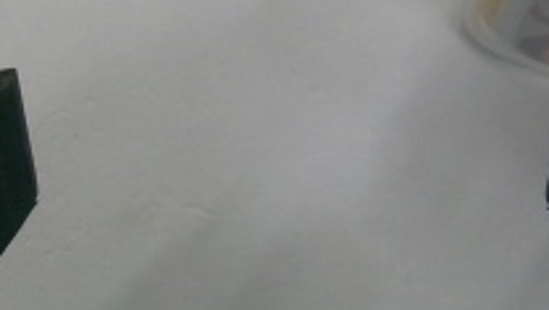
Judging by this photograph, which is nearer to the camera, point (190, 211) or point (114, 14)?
point (190, 211)

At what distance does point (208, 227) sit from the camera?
13.9cm

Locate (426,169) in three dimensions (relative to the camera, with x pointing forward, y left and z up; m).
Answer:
(0.145, -0.038, -0.003)

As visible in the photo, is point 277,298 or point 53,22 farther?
point 53,22

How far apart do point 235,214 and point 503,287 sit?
6.3 centimetres

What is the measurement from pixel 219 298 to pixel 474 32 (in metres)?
0.10

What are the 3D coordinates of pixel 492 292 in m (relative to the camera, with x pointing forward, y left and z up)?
(0.131, -0.048, -0.030)

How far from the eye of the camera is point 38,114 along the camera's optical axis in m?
0.15

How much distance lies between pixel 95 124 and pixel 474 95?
0.10 metres

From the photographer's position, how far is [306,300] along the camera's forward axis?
13.1cm

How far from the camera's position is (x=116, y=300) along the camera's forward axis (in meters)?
0.13

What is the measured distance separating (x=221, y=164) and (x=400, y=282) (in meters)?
0.05

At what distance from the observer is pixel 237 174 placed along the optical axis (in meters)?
0.14

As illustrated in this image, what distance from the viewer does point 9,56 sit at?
163 mm

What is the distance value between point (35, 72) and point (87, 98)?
0.063 ft

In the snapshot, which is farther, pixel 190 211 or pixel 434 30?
pixel 434 30

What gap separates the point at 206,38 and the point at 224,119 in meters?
0.03

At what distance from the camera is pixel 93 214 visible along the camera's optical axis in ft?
0.46

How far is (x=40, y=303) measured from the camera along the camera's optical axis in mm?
131

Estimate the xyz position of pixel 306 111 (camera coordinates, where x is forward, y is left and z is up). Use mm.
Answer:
(153, -8, 12)

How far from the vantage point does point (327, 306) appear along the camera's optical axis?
130 mm
